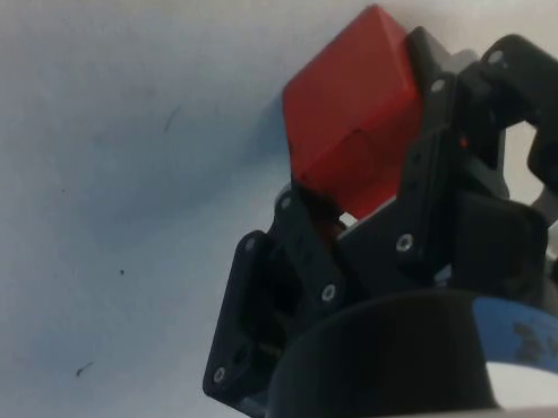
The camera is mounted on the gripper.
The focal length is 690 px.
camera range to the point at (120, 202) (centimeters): 29.2
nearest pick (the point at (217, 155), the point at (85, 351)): point at (217, 155)
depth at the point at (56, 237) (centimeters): 30.2
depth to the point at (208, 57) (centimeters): 24.7
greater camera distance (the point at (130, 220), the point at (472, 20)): point at (130, 220)
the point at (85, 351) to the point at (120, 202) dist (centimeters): 11.1
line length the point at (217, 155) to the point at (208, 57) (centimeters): 4.6
